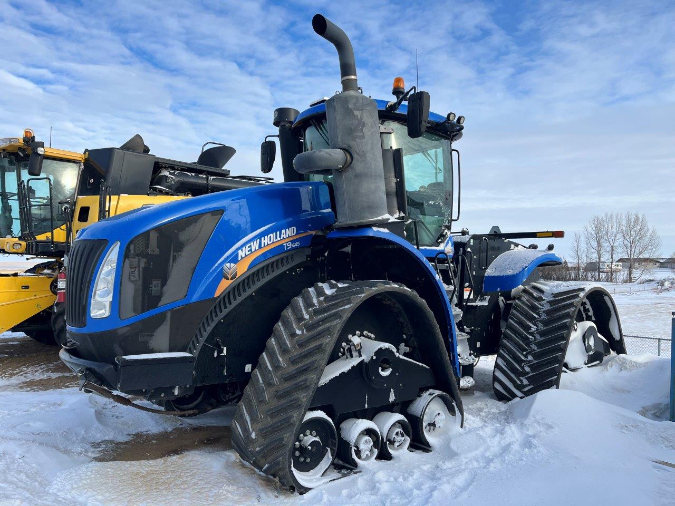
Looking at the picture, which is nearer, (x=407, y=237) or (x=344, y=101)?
(x=344, y=101)

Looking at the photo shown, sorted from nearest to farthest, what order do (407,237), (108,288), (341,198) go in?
(108,288)
(341,198)
(407,237)

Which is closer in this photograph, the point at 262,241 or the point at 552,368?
the point at 262,241

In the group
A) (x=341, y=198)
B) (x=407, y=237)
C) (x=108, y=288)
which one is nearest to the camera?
(x=108, y=288)

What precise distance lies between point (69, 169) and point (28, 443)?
714 cm

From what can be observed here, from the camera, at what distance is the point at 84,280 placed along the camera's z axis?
3.32 meters

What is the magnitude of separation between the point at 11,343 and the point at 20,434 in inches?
284

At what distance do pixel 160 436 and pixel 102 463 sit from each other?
2.92 feet

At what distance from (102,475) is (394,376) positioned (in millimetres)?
2051

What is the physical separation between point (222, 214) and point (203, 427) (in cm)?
232

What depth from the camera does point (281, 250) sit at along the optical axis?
11.9 feet

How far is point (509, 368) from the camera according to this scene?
17.0ft

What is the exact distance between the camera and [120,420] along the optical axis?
4777 millimetres

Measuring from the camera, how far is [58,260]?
9.81 metres

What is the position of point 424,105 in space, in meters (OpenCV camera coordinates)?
(0.63, -1.07, 3.77)

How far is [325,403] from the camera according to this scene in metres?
3.37

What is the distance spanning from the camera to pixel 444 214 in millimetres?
5203

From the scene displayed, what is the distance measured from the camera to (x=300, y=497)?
3.11m

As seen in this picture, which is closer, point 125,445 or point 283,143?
point 125,445

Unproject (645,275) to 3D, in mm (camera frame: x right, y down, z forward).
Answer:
(28928, 2153, 48875)

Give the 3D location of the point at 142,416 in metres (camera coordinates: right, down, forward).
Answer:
(-1.85, 1.55, 4.95)

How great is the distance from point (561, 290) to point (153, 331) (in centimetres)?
430

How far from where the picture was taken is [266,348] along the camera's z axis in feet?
10.8
